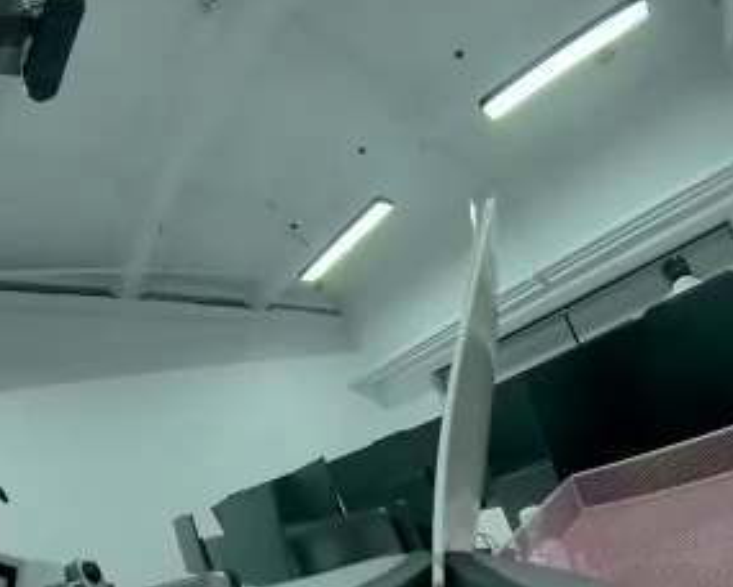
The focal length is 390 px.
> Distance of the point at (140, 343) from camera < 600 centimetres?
yep
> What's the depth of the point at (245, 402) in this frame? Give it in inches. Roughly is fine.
~144 inches
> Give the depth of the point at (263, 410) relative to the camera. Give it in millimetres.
~3712 millimetres
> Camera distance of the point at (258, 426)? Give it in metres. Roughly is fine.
~3.59 metres
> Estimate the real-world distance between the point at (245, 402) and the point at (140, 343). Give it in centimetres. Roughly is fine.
~110 centimetres
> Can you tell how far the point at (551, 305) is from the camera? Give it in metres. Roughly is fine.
~3.41 metres
